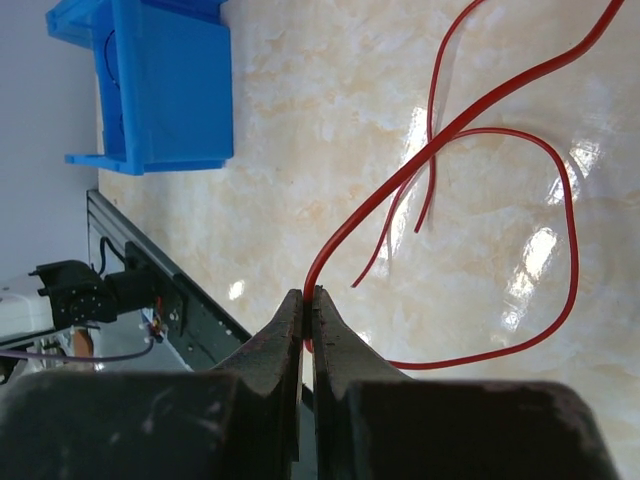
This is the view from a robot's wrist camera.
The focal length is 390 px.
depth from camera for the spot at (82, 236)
The camera is 0.808 m from the spot at (82, 236).
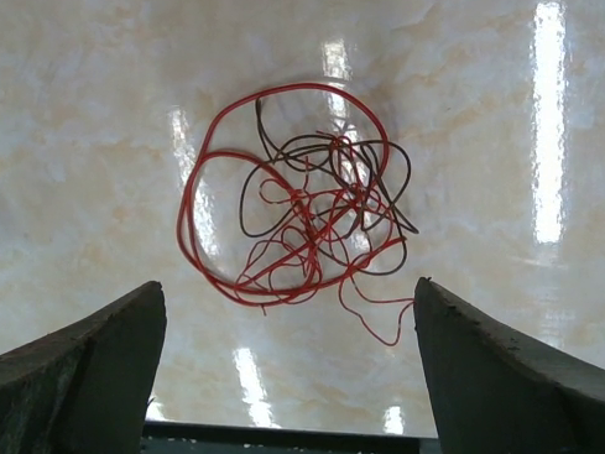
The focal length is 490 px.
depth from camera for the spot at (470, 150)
The camera is 0.283 m from the spot at (470, 150).
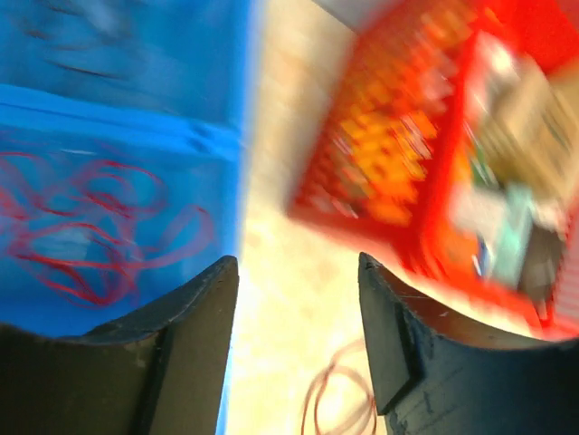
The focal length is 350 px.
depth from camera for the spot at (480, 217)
The camera is 0.400 m from the spot at (480, 217).
